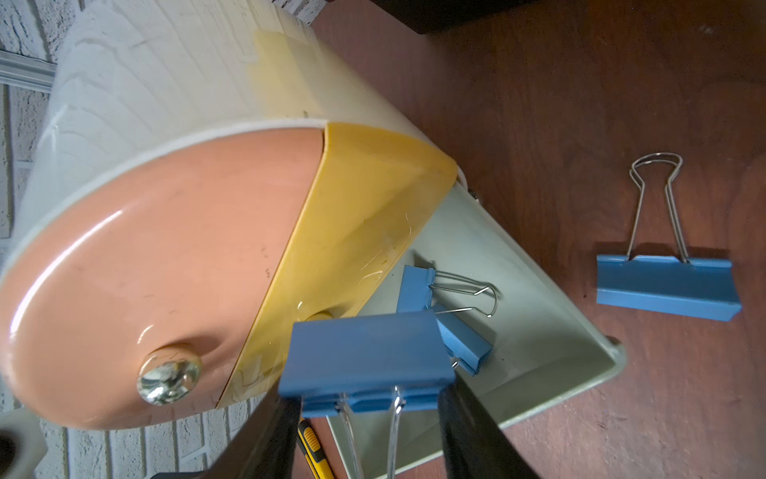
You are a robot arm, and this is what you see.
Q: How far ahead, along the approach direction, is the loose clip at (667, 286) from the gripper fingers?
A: Approx. 56 mm.
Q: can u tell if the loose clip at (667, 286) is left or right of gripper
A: Confirmed: right.
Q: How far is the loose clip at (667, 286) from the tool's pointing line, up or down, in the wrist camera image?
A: A correction of 1 mm up.
